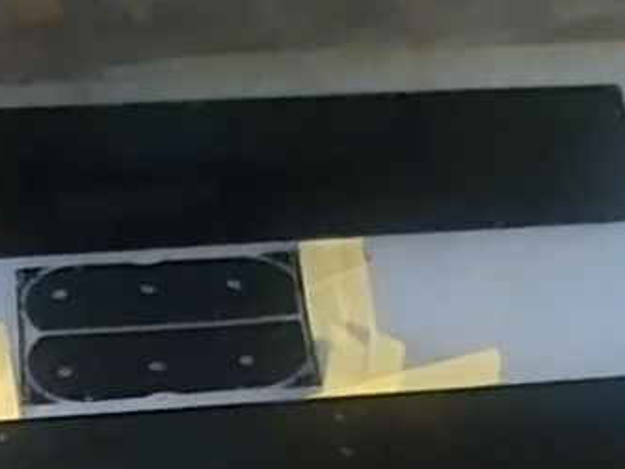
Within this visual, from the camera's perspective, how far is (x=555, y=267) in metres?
0.699

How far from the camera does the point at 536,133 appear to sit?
75.5cm

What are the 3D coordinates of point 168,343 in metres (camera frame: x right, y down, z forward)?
(-0.081, 0.062, 0.621)

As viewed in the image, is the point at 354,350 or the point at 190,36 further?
the point at 190,36

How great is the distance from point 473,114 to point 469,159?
0.029 meters

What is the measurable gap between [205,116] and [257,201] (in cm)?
7.2

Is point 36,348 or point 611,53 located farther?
point 611,53

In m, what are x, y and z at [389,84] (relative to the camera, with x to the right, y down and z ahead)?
(0.050, -0.100, 0.776)

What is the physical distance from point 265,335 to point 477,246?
0.489 feet

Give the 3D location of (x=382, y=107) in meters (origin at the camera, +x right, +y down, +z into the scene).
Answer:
(0.045, -0.086, 0.780)

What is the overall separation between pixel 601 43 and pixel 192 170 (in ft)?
0.933

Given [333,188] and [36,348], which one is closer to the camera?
[36,348]

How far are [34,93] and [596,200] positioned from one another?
364 millimetres

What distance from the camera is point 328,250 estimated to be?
66.5 cm

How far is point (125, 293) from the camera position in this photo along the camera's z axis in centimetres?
62.9

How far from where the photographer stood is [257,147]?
80.0 cm

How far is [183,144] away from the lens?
0.800 meters

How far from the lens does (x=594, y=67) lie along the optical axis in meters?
0.770

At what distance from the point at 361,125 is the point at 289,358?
22.1cm

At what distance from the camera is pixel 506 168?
76.4 cm

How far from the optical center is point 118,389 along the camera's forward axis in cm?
59.7
